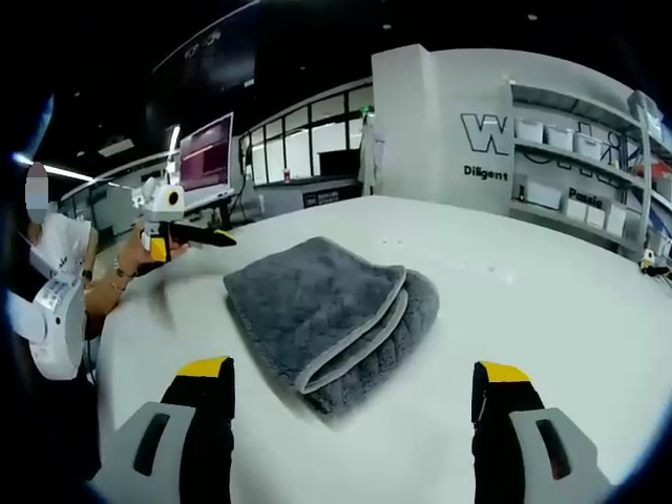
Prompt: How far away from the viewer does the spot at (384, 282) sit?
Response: Estimated at 23.4 centimeters.

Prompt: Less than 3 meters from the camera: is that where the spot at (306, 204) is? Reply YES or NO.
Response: YES

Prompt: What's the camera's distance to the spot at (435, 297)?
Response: Its depth is about 22.1 centimeters.

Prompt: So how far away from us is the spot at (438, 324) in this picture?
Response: The depth is 22.9 centimeters.

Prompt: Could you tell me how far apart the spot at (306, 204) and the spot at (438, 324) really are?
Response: My estimate is 224.7 centimeters.

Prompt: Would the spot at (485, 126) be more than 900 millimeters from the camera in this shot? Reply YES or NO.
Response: YES

